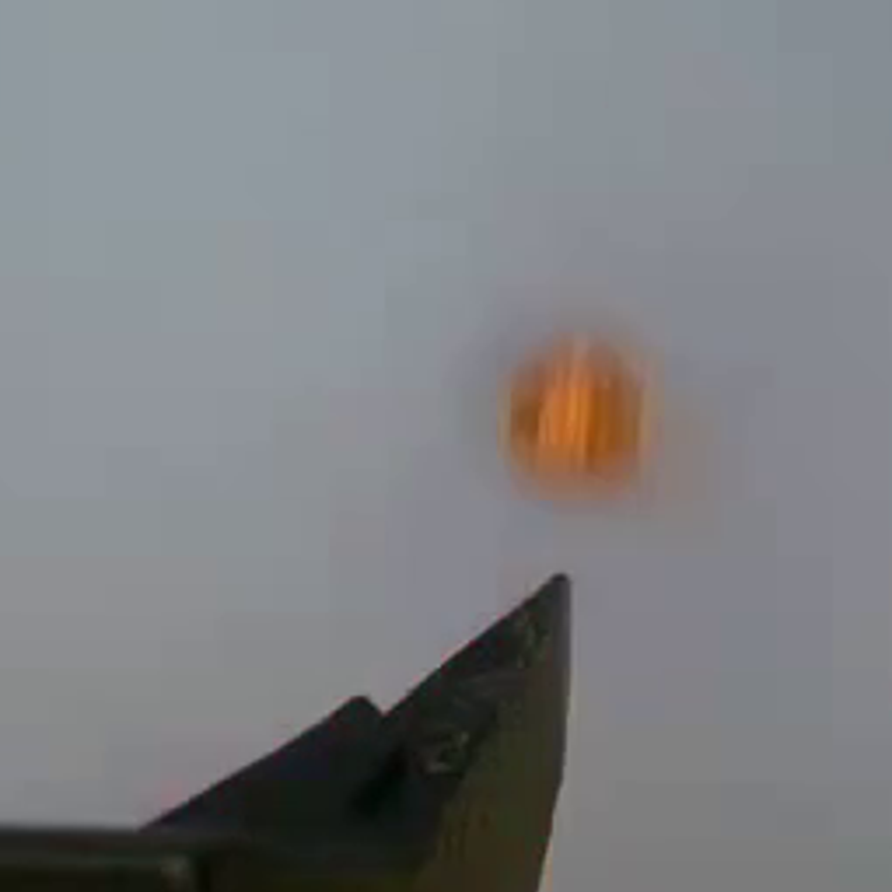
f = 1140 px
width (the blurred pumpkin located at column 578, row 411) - 2.4 centimeters.
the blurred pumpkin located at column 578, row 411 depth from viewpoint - 18.4 centimeters.
